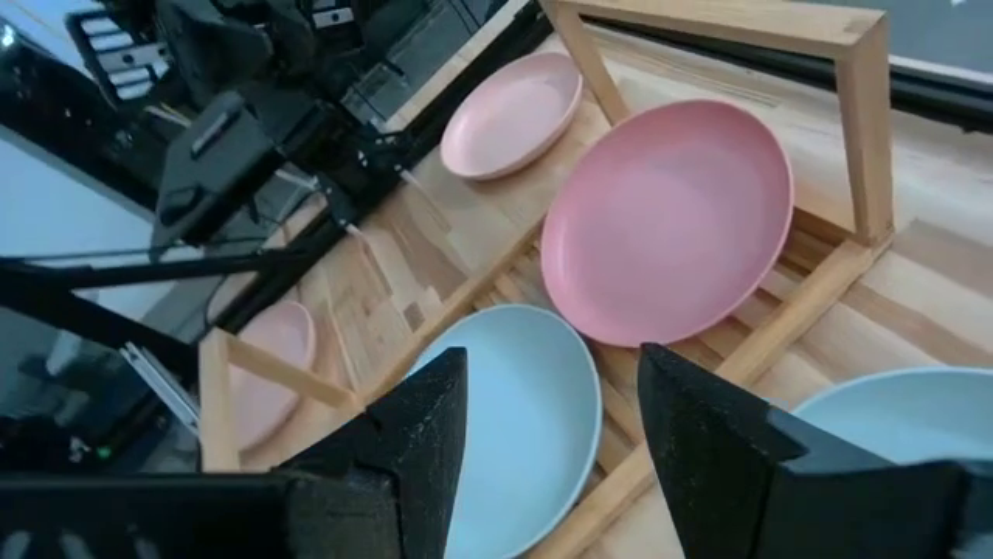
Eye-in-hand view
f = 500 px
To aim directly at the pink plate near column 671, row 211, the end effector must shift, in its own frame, down.
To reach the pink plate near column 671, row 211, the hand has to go right.
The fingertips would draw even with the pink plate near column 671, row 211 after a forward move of 28.2 cm.
